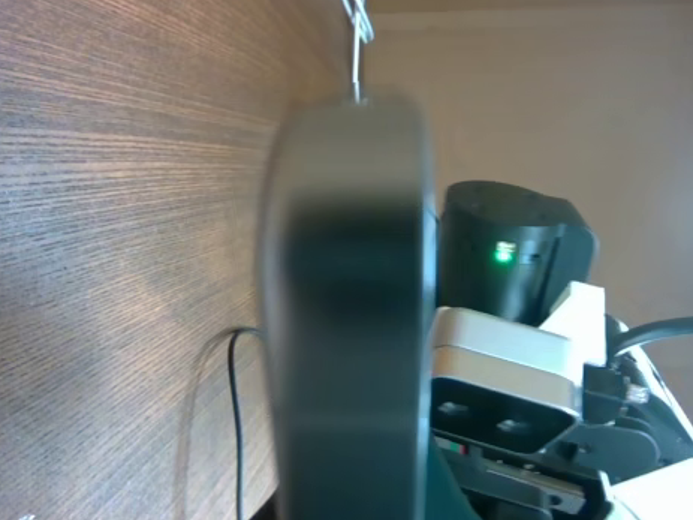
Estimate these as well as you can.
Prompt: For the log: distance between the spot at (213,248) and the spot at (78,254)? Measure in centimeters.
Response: 12.0 centimeters

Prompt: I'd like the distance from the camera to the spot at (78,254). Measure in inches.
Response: 8.2 inches

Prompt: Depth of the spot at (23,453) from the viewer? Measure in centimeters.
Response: 18.6 centimeters

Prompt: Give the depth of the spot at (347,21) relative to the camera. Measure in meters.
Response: 0.709 meters

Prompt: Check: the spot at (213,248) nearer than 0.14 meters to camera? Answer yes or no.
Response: no

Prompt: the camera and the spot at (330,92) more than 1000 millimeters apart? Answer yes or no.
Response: no

